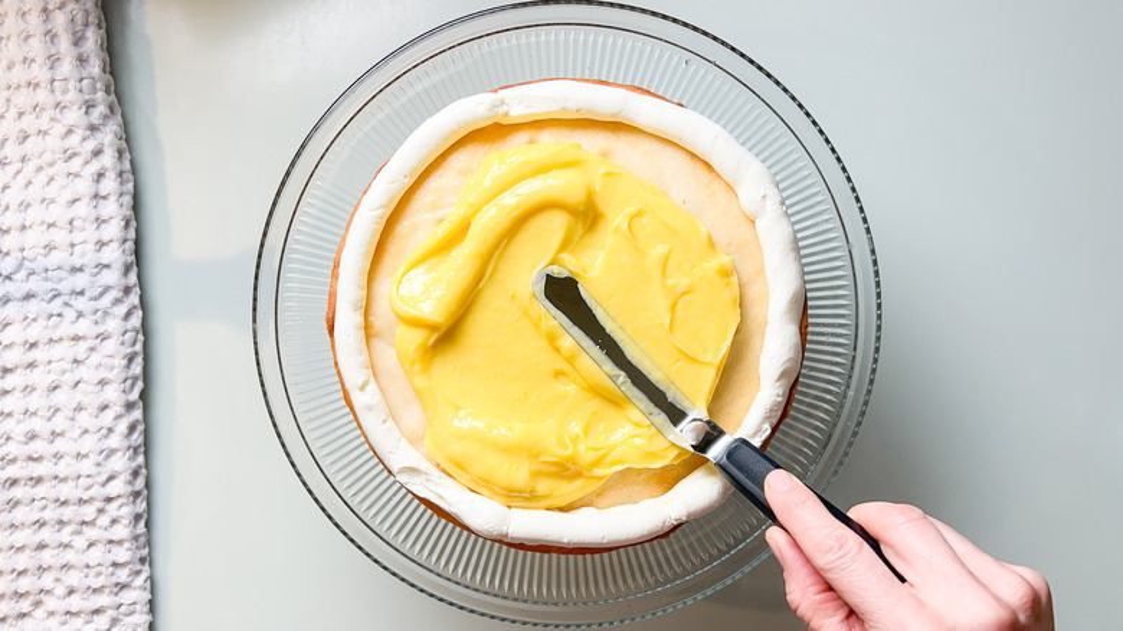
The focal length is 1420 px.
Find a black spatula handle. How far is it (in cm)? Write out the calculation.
Pixel: (753, 489)
Edges: (722, 454), (903, 576)
Apparent size = √((903 - 722)² + (576 - 454)²) = 218 px
Physical size ≈ 9.6 cm
Depth = focal length × physical size / apparent size = 1420 × 9.6 / 218 = 62.5 cm
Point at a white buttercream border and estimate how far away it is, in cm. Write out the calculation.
Pixel: (570, 105)
Edges: (441, 507), (696, 114)
Apparent size = √((696 - 441)² + (507 - 114)²) = 468 px
Physical size ≈ 21.9 cm
Depth = focal length × physical size / apparent size = 1420 × 21.9 / 468 = 66.4 cm
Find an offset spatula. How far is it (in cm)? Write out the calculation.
Pixel: (664, 395)
Edges: (534, 280), (903, 579)
Apparent size = √((903 - 534)² + (579 - 280)²) = 475 px
Physical size ≈ 21.1 cm
Depth = focal length × physical size / apparent size = 1420 × 21.1 / 475 = 63.1 cm
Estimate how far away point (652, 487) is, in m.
0.669
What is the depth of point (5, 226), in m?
0.763
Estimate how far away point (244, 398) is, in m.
0.774
